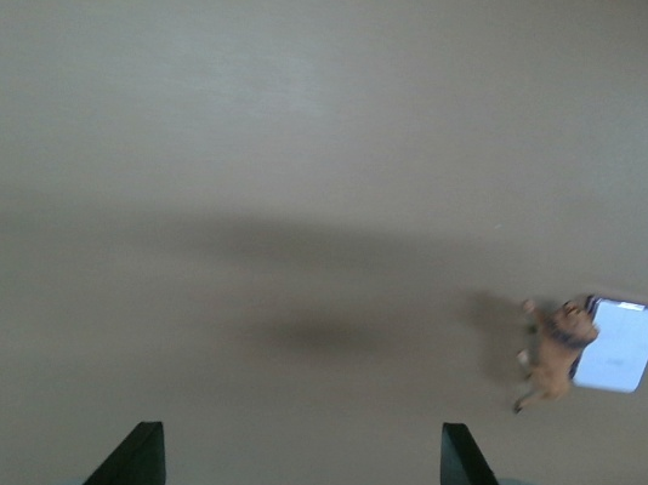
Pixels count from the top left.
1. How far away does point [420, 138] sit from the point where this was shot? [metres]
About 0.393 m.
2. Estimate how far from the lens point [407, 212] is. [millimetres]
About 405 mm.
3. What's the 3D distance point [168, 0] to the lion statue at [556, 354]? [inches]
About 16.5 in.
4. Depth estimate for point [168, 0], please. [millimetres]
About 356 mm.
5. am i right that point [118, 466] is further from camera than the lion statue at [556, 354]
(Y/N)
N.
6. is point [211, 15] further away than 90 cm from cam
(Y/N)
N.
